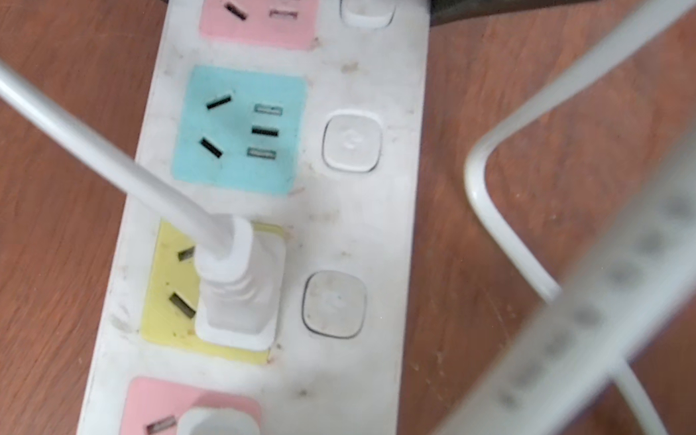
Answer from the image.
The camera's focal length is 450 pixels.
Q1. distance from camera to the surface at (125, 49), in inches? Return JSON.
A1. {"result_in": 6.1}

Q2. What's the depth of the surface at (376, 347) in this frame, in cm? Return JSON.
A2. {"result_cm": 11.3}

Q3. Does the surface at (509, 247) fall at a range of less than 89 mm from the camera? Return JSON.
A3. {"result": false}

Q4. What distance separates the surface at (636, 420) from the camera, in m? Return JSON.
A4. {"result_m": 0.153}

